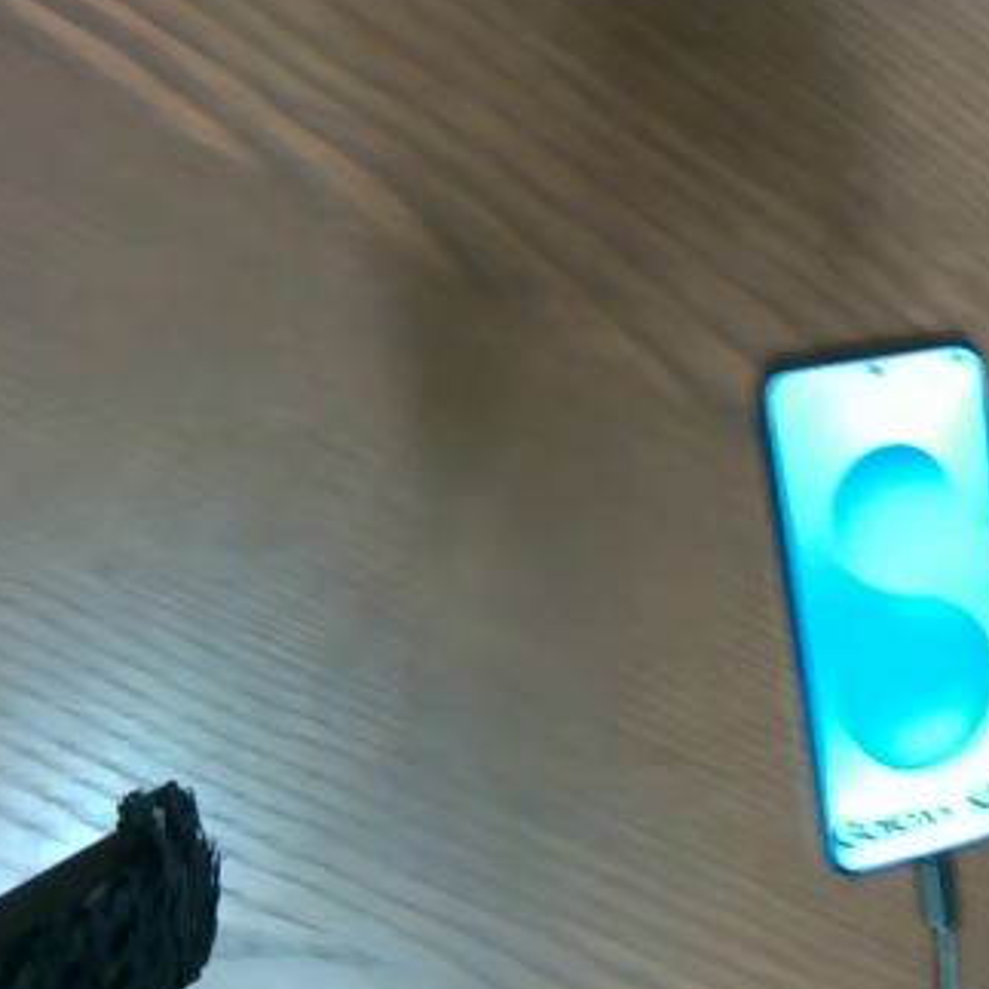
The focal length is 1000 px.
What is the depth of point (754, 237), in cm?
29.8
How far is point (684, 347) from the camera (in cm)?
29.3
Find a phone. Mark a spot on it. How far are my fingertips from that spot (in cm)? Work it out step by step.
Where the fingertips would meet: at (616, 886), depth ≈ 9.5 cm
Phone: at (880, 430), depth ≈ 30.0 cm
Forward = object depth - fingertip depth = 30.0 - 9.5 = 20.5 cm
Right of the fingertips ≈ 7.7 cm
Down from the fingertips ≈ -6.5 cm
Straight-line distance = √(forward² + right² + down²) = √(20.5² + 7.7² + (-6.5)²) = 22.8 cm
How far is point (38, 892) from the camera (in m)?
0.077
